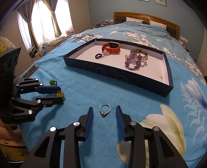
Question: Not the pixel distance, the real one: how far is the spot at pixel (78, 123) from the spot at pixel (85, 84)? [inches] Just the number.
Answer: 4.2

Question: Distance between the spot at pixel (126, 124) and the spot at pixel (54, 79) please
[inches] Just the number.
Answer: 8.4

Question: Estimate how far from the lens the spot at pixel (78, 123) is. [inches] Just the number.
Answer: 3.0

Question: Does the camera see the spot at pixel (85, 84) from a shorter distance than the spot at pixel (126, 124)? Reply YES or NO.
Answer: NO

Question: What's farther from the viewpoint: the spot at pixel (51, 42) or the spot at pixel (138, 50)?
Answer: spot at pixel (51, 42)

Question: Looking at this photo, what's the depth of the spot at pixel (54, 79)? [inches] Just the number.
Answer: 7.7

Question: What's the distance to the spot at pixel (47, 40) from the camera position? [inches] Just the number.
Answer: 61.4

